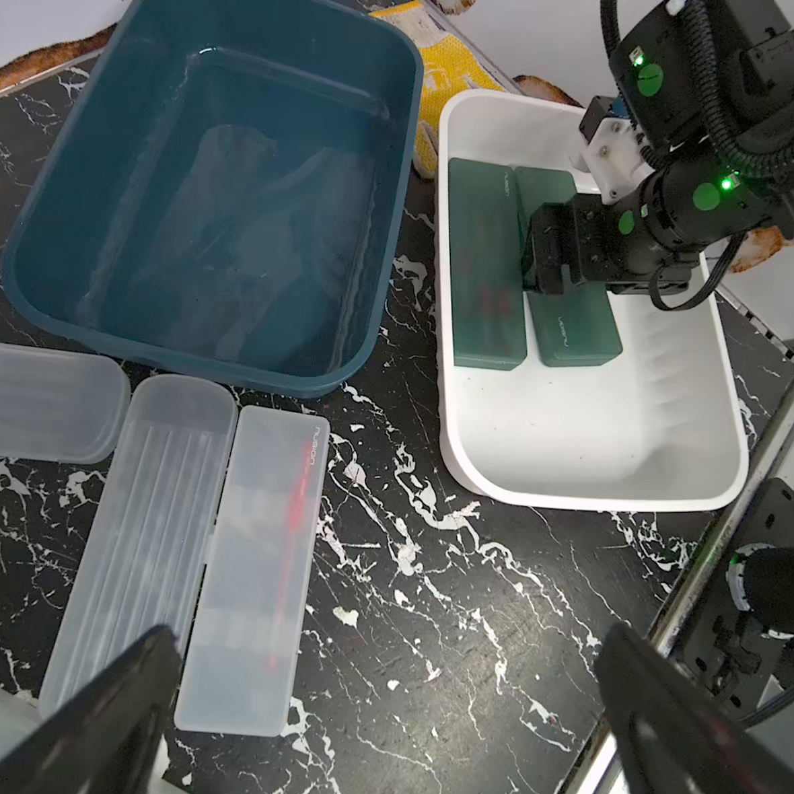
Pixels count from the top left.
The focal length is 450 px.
Prompt: Alignment to the blue box at (42, 245), two components please: lateral and vertical. Measure in millimeters.
Response: The in-plane displacement between the gripper axis and the blue box at (42, 245) amounts to 241 millimetres to the left and 33 millimetres up.

Prompt: On which side, left or right, of the fingers is the white box at (599, 432)?
Response: With the gripper as reference, the white box at (599, 432) sits to the right.

Prompt: How far forward, along the gripper's axis, is the white box at (599, 432) from the tips of the jaws in millimeters?
Response: In the gripper's forward direction, the gap from the tips to the white box at (599, 432) measures 286 millimetres.

Prompt: If we only count the gripper's forward direction, how far is the blue box at (42, 245) from the fingertips in millimeters?
Response: In the gripper's forward direction, the gap from the tips to the blue box at (42, 245) measures 258 millimetres.

